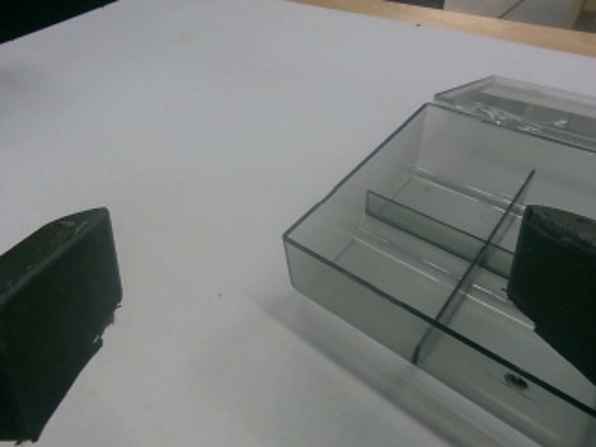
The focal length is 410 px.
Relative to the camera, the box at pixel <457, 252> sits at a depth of 7.6 inches.
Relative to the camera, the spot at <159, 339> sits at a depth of 7.2 inches.
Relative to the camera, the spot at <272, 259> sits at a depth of 8.3 inches.
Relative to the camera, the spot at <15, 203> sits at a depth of 10.2 inches.
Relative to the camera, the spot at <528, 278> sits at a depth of 3.4 inches.
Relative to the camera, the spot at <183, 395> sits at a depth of 6.4 inches.
